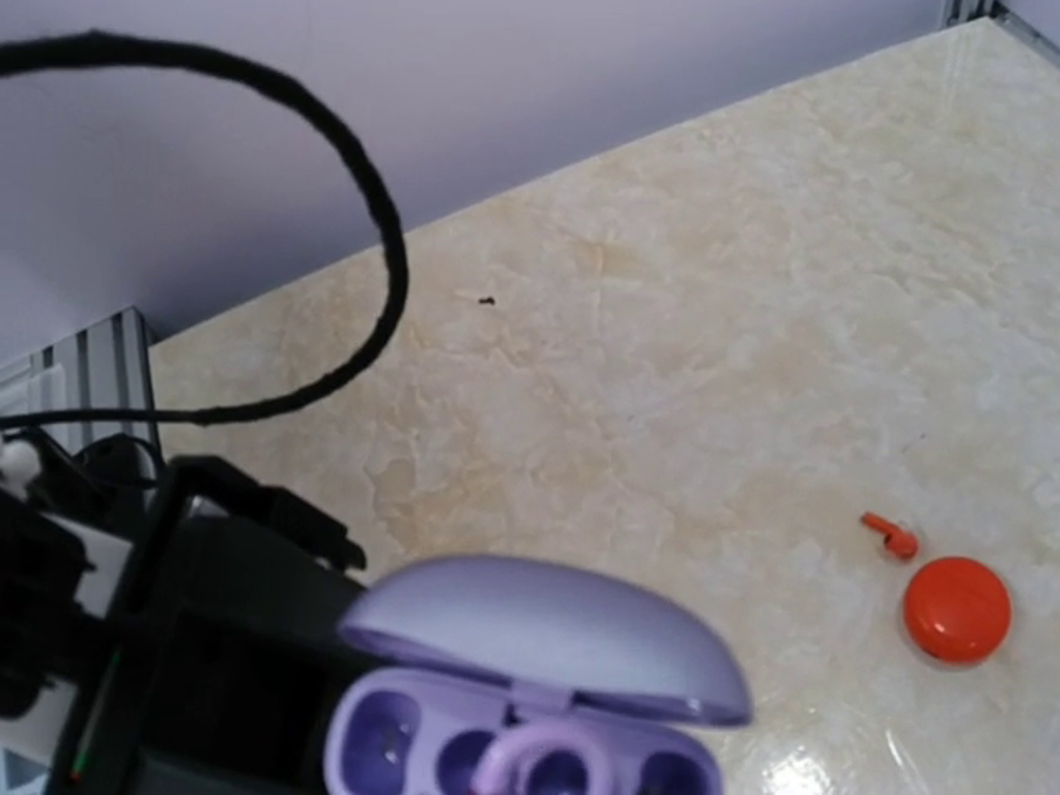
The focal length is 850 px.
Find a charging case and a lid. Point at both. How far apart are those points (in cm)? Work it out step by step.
Charging case: pixel (499, 645), depth ≈ 11.1 cm
Lid: pixel (481, 616), depth ≈ 11.3 cm
Gap across the image ≈ 0.4 cm
Depth gap = 11.3 - 11.1 = 0.2 cm
Distance = √(gap across the image² + depth gap²) = √(0.4² + 0.2²) = 0.4 cm
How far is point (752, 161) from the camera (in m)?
0.557
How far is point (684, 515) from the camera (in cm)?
41.9
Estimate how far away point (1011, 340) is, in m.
0.439
